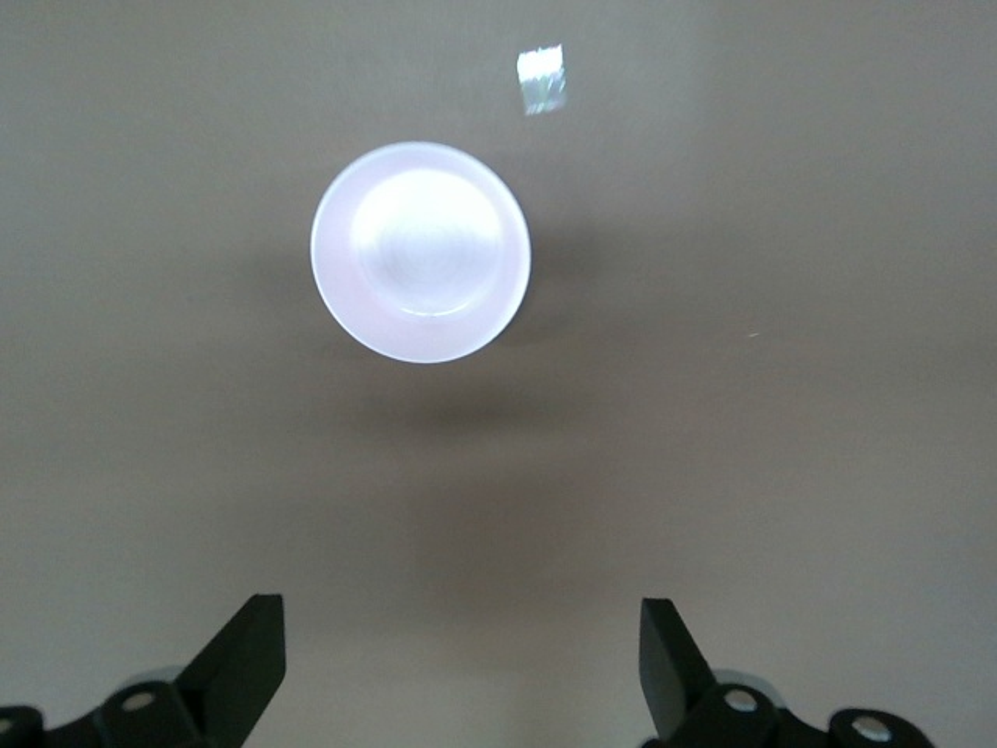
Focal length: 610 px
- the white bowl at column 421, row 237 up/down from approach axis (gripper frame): Up by 0.132 m.
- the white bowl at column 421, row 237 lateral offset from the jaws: Left by 0.041 m.
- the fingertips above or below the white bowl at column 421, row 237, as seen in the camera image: Below.
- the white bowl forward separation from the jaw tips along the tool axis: 0.224 m.
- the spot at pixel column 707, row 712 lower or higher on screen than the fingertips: Lower.
